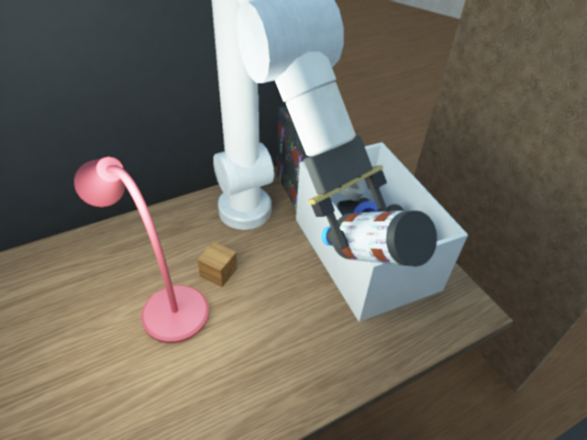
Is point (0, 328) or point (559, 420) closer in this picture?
point (0, 328)

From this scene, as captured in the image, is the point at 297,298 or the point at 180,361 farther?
the point at 297,298

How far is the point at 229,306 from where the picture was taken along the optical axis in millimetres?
939

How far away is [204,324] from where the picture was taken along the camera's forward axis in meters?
0.895

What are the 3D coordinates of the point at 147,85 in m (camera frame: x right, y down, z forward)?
(-0.346, -0.318, 1.129)

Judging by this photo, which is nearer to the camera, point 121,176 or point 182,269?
point 121,176

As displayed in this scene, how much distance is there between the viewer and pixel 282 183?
3.904ft

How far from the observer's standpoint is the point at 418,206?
0.978 m

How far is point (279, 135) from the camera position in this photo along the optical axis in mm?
1126

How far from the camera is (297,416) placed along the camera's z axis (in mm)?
793

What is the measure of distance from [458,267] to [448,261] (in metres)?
0.143

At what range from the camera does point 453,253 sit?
896 millimetres

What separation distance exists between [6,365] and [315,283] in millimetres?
579

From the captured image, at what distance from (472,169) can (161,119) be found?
0.871 meters

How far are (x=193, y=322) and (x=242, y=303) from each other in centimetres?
10.5

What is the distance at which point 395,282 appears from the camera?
88.0cm

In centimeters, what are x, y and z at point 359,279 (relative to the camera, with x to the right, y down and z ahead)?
(12.0, 10.8, 87.4)
